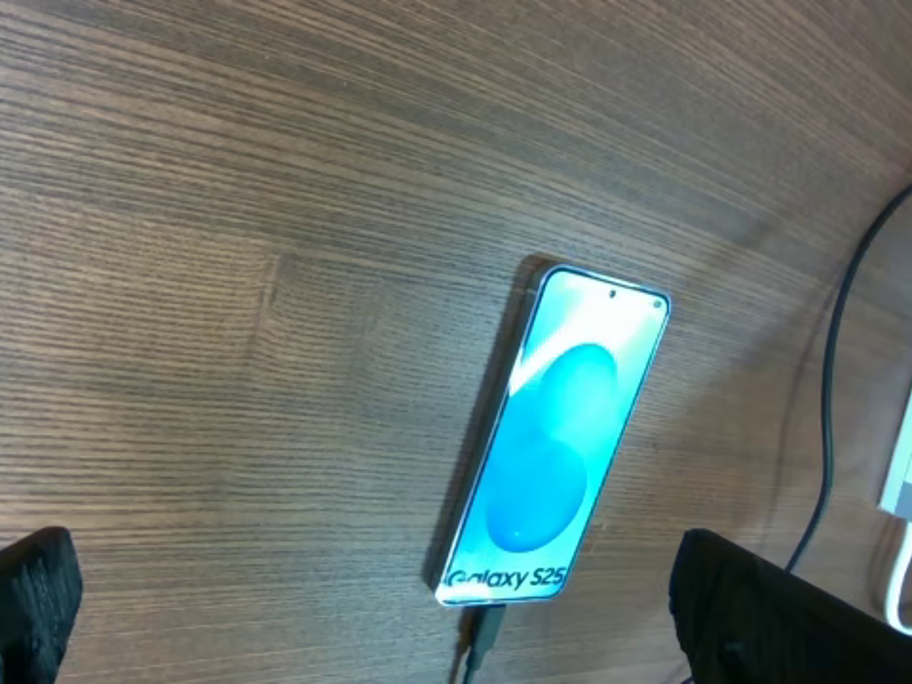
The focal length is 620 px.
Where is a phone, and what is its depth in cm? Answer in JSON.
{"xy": [595, 320], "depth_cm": 23.4}
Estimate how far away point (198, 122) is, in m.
0.16
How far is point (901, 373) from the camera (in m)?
0.37
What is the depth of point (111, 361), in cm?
17.3
